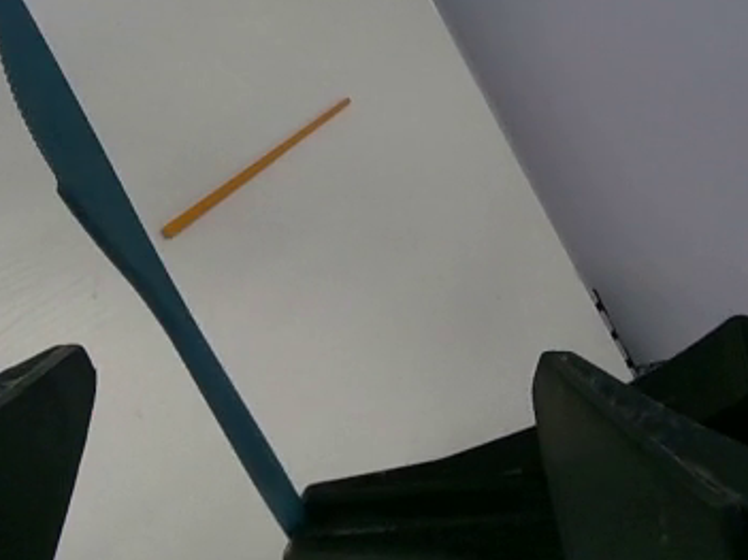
Suppose the image is cut down the middle and the two halves trade places. Would the orange stick at 246,177 then sit in the right-hand half?
Yes.

In a vertically flipped version of this photo, is the orange stick at 246,177 on the left or right?
Left.

